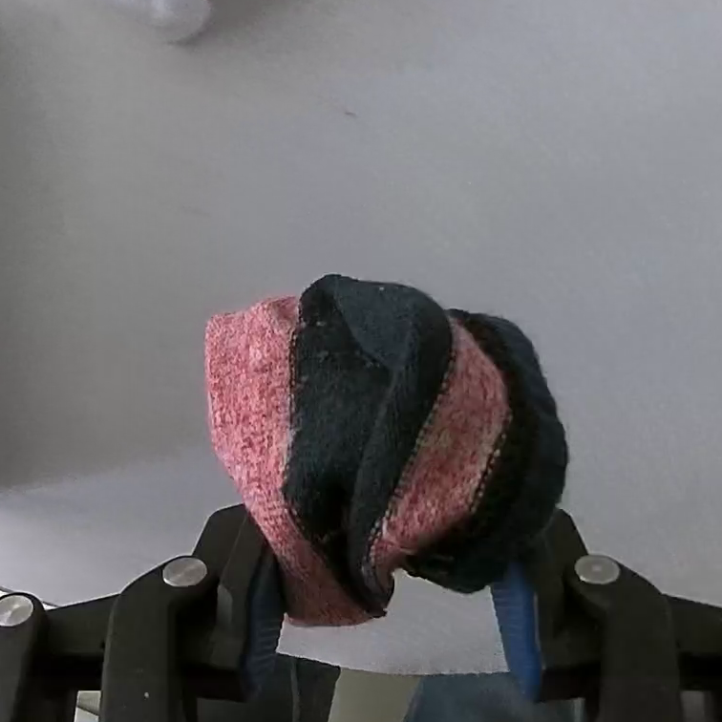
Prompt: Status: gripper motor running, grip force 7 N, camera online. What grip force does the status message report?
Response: 7 N

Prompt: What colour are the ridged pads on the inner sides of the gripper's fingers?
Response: The ridged pads are blue.

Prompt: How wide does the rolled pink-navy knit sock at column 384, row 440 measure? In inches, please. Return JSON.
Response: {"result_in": 1.9}

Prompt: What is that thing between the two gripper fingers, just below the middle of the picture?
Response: It looks like a rolled-up knitted sock.

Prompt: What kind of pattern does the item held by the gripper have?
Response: It has wide stripes in alternating colours.

